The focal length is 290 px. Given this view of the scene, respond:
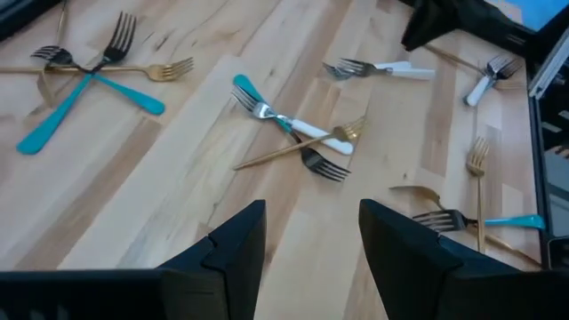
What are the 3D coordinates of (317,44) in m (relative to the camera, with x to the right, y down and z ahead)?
(0.049, -0.192, 0.462)

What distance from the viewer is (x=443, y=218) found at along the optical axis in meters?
0.34

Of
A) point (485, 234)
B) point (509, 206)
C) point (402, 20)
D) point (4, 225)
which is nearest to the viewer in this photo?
point (4, 225)

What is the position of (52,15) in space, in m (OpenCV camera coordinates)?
(-0.311, -0.196, 0.378)

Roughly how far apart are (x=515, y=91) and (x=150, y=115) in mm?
605

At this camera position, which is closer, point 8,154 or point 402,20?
point 8,154

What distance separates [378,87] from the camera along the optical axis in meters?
0.45

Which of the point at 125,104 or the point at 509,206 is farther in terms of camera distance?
the point at 509,206

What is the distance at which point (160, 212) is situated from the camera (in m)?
0.29

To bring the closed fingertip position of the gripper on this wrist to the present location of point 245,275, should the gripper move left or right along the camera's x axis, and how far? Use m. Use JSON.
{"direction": "left", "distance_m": 0.021}

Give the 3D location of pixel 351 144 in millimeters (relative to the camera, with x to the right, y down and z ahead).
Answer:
(86, -25, 385)

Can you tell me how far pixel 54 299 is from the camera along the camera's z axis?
3.6 centimetres

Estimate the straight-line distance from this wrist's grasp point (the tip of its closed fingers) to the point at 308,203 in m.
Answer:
0.23

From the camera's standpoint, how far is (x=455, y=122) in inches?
17.54

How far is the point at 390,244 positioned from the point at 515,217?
1.321ft

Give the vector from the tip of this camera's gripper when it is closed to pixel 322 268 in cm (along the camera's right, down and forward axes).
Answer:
(2.7, 9.2, 19.3)

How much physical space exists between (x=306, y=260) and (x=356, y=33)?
39.2cm

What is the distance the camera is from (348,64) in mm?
453

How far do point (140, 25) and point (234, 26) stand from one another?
0.433 feet

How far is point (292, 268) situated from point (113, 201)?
19.4 centimetres

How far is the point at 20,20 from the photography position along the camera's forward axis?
357 millimetres

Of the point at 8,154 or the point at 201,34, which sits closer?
the point at 8,154

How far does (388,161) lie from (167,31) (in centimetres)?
35.8

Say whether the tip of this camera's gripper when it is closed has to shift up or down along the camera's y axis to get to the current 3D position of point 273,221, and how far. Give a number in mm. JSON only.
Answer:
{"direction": "down", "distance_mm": 45}

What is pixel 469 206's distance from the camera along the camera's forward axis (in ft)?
1.24

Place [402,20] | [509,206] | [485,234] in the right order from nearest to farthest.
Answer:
[485,234] → [509,206] → [402,20]

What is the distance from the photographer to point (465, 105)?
470 millimetres
